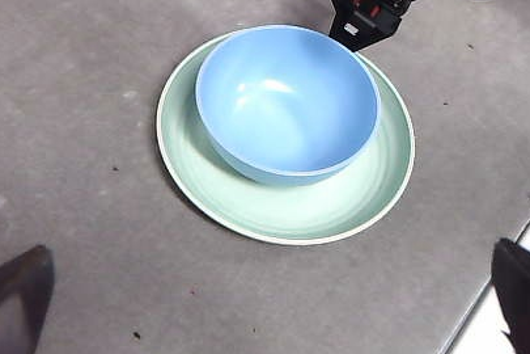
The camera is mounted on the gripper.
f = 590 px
How far is the green plate at (327, 210) from where the fingertips are?
[A] 64.3 centimeters
[B] 32.0 centimeters
[C] 15.9 centimeters
B
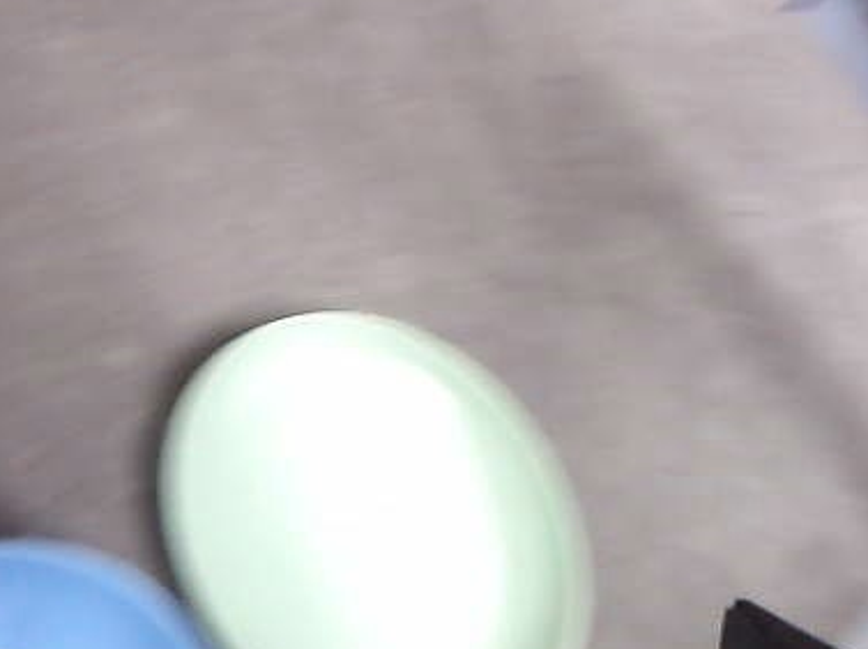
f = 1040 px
How far is the green plate at (376, 532) from where the fingertips are?
[A] 33.9 centimeters
[B] 73.9 centimeters
A
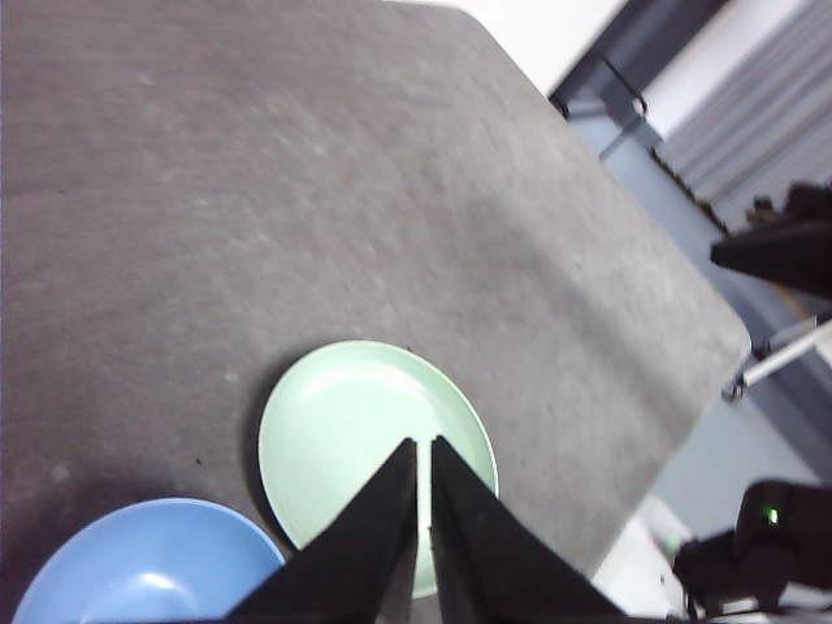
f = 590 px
How far is the green plate at (342, 408) from where the fingertips are?
[A] 35.9 centimeters
[B] 75.3 centimeters
[C] 52.0 centimeters
[D] 24.8 centimeters
A
